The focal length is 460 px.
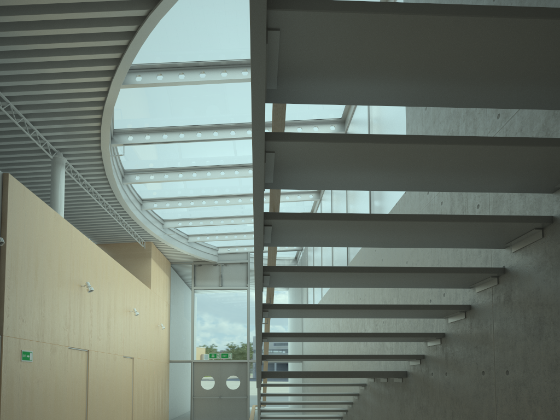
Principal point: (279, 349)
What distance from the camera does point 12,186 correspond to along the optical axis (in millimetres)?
5961

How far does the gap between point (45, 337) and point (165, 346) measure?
29.3ft

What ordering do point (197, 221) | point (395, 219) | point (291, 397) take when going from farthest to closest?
point (291, 397), point (197, 221), point (395, 219)

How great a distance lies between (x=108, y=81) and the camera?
20.0ft

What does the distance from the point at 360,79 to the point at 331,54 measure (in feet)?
0.60

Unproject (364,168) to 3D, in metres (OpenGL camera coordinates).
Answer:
(0.39, 0.83, -2.14)

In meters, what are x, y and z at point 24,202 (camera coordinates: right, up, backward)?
(-3.45, 1.99, -6.28)

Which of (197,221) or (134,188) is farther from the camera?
(197,221)

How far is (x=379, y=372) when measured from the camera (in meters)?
4.82

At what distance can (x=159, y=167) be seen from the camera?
977cm

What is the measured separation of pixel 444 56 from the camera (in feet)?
5.32

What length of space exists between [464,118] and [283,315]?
6.57ft

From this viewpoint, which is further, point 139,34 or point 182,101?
point 182,101

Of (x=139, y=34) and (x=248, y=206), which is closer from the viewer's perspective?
(x=139, y=34)

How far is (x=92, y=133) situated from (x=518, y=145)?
7.04 m

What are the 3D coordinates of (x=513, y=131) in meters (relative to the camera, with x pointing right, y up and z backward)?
(1.41, 1.31, -2.81)

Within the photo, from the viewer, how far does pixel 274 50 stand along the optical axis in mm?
1582

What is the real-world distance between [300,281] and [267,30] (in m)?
1.74

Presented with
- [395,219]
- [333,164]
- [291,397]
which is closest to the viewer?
[333,164]

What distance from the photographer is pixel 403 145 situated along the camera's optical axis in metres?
1.93

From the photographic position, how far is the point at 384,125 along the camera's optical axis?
5.81 meters

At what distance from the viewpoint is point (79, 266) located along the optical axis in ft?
26.8

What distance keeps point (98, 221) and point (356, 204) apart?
281 inches
